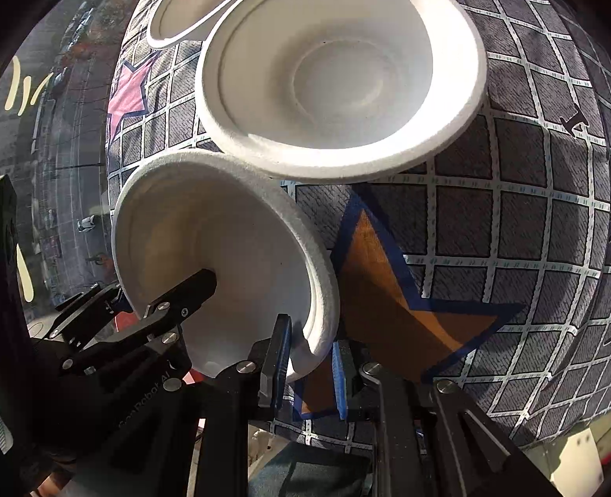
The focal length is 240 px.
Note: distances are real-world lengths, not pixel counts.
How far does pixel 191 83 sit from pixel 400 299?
237 mm

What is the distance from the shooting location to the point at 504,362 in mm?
116

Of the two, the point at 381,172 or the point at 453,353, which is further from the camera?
the point at 453,353

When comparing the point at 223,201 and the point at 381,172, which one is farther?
the point at 223,201

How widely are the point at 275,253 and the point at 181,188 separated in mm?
68

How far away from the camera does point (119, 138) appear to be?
0.651ft

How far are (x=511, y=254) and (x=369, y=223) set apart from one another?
0.093 metres

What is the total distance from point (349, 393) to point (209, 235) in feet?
0.424

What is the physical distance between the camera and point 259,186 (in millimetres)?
86

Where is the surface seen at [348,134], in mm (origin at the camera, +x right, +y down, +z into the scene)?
(24, -65, 125)

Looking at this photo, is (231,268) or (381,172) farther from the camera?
(231,268)

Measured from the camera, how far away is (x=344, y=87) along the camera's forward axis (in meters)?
0.120

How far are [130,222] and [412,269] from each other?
17.4 cm

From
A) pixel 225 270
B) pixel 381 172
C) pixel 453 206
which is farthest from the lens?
pixel 225 270

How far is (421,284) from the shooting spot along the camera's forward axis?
0.131m

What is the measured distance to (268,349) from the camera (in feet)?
0.298

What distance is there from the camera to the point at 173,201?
0.128 metres

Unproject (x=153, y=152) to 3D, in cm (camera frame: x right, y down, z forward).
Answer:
(-14.5, -9.4, 18.5)

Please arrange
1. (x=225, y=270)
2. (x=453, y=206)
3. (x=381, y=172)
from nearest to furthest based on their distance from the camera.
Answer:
(x=381, y=172), (x=453, y=206), (x=225, y=270)

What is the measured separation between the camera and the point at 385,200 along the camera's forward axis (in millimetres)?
129

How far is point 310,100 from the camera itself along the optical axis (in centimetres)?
12.9

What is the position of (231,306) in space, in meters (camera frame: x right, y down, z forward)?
(-0.052, 0.040, 0.160)

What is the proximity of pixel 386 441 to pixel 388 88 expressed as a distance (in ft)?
0.525
